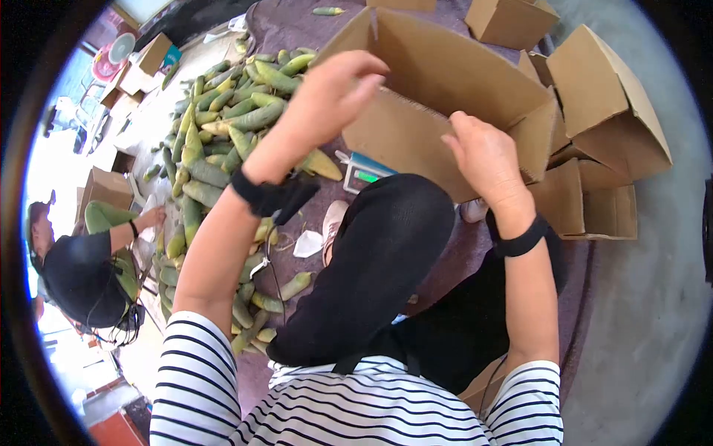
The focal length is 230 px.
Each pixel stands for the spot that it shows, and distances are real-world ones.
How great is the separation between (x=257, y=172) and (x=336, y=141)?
55.4 cm

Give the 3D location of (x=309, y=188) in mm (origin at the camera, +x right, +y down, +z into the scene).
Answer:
(-75, -52, 260)

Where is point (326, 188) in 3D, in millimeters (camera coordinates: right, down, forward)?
(-145, -134, 696)

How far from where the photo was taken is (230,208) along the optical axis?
186 mm

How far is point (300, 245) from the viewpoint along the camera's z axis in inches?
27.25

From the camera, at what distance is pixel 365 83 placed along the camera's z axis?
0.622 feet

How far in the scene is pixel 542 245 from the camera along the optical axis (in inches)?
8.14

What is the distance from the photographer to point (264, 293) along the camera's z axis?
661mm

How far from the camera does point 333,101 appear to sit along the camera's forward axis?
0.175 meters

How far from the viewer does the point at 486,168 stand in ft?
0.708

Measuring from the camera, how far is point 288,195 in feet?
0.820

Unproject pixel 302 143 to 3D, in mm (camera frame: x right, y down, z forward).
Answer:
(-63, -78, 184)

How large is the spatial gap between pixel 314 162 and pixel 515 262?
586 mm

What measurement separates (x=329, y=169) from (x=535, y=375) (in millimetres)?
681

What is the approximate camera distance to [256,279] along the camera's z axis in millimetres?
663
